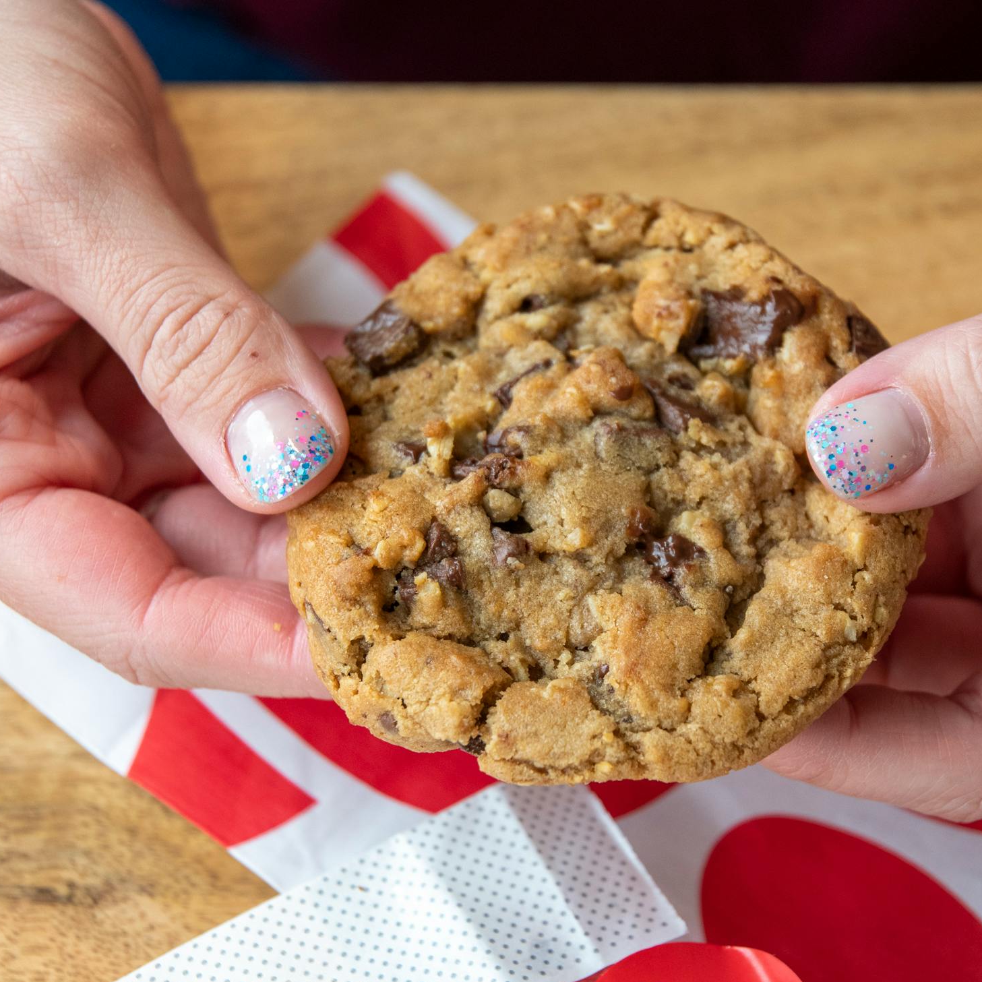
Q: What's the z-distance of the melted chocolate piece located at column 743, row 324 from the camera, in inches?
A: 8.1
Q: From where this photo was taken, how far away is the spot at pixel column 271, row 397, in inches?
A: 7.7
Q: Which lies at a shorter distance from the camera: the spot at pixel column 625, row 360 or the spot at pixel column 187, row 762?
A: spot at pixel column 625, row 360
Q: Tell me the distance from the viewpoint to the spot at pixel column 65, row 818. [inches]
A: 9.0
Q: Checking: how far is the melted chocolate piece located at column 743, row 324 from the spot at pixel column 187, row 762, in inches?
A: 4.0
